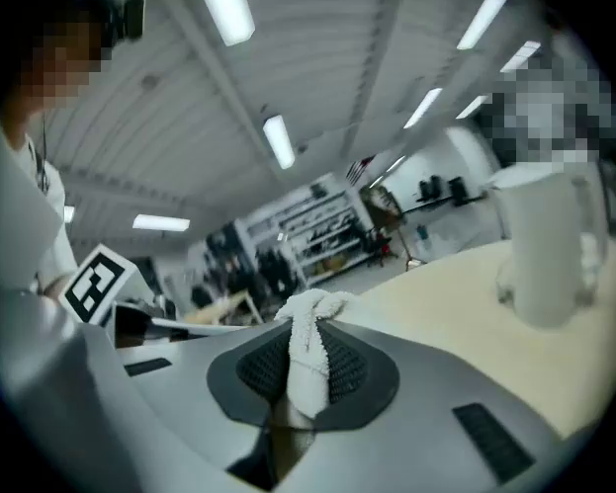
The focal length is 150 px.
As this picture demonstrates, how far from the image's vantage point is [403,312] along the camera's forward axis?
0.36 m

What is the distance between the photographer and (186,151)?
4.705 feet

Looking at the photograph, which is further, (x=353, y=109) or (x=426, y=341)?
(x=353, y=109)

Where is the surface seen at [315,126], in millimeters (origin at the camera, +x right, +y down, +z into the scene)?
(135, -2064, 2169)

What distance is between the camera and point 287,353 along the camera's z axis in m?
0.08

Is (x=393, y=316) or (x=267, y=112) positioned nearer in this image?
(x=393, y=316)

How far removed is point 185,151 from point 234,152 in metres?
0.73

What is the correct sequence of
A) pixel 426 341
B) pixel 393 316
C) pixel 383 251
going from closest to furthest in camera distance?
pixel 426 341 → pixel 393 316 → pixel 383 251

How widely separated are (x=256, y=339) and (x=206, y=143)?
2.41 m

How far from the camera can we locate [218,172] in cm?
213.7

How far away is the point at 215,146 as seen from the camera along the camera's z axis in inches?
64.77

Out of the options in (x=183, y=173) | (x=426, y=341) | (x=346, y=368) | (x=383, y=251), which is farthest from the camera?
(x=383, y=251)

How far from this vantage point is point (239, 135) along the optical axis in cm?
169.9

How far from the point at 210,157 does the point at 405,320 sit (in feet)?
8.78

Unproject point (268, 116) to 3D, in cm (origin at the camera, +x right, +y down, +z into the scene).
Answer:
(-53.5, -176.2, 160.1)

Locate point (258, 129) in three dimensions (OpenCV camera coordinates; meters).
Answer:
(-0.698, -1.646, 1.736)

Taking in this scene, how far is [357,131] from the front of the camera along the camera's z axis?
8.130ft

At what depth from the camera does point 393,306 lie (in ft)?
1.34

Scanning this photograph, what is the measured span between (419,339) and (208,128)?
2.44 metres

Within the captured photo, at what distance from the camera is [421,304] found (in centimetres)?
34.3

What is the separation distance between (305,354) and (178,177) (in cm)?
278.6

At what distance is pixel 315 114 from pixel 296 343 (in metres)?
2.79

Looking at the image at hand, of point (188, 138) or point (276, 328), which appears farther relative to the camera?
point (188, 138)
